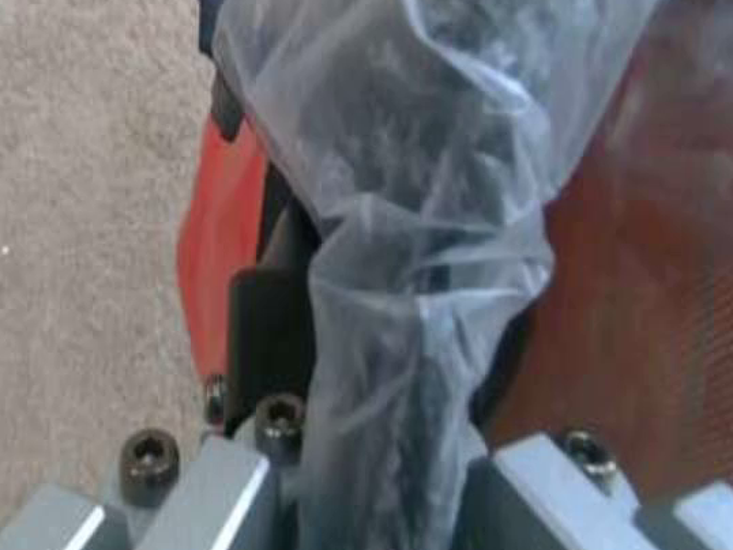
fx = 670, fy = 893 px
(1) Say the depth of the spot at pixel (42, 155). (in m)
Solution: about 0.372 m
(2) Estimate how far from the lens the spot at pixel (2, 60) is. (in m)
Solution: about 0.368 m
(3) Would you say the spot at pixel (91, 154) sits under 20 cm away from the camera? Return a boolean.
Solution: false
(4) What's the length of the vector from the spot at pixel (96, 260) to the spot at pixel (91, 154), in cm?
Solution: about 4.9 cm
